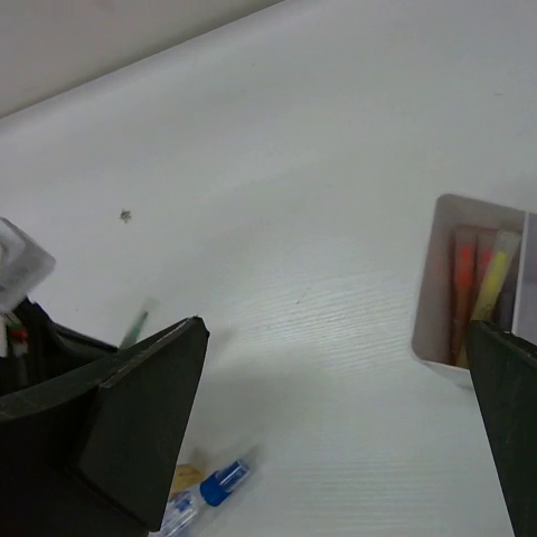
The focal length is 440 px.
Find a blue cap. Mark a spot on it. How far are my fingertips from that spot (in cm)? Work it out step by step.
Where the fingertips would meet: at (332, 328), depth: about 14.9 cm
Blue cap: at (216, 489), depth: about 34.8 cm
Forward = object depth - fingertip depth = 34.8 - 14.9 = 19.9 cm
Right of the fingertips: about -9.2 cm
Down from the fingertips: about 15.6 cm
Distance = sqrt(forward^2 + right^2 + down^2) = sqrt(19.9^2 + (-9.2)^2 + 15.6^2) = 26.9 cm
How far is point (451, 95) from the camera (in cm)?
42.0
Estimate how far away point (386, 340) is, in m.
0.362
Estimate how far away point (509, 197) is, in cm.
36.6
